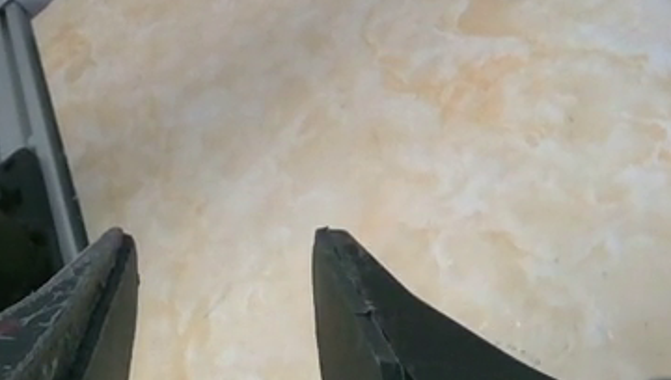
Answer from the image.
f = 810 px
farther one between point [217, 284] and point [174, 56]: Point [174, 56].
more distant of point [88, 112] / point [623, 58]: Point [88, 112].
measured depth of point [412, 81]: 39.4 centimetres.
